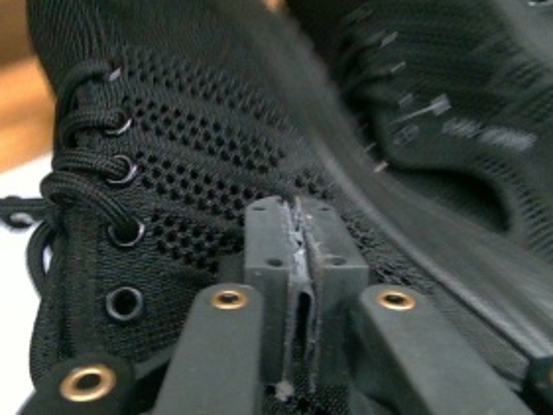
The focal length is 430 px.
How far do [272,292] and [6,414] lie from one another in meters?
0.134

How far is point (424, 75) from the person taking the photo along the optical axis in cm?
22.6

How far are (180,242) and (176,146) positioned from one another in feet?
0.121

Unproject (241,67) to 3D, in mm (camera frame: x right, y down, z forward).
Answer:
(-14, -54, 166)

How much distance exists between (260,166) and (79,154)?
6.1cm

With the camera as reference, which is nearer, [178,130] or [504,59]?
[178,130]

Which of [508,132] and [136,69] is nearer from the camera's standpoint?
[136,69]

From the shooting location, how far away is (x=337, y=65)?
25.4 cm

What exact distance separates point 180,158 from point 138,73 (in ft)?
0.136

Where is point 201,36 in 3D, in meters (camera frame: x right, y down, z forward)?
(-0.030, -0.068, 0.168)

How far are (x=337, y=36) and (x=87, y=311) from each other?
0.685 feet

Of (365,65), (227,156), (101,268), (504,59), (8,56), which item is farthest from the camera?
(8,56)

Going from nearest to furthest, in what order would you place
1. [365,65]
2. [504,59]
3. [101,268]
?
[101,268] < [504,59] < [365,65]

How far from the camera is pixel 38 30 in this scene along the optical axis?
16.9cm

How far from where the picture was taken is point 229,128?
0.514 ft

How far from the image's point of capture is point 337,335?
0.274 feet

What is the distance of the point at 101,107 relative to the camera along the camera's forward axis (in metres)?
0.149

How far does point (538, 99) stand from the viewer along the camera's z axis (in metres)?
0.210

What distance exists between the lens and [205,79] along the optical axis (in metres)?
0.163

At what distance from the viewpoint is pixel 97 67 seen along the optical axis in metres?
0.156

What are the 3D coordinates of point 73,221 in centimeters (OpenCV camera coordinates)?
(-6.3, 0.4, 12.9)

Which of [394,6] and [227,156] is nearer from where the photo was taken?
[227,156]

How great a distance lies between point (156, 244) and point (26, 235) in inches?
4.14
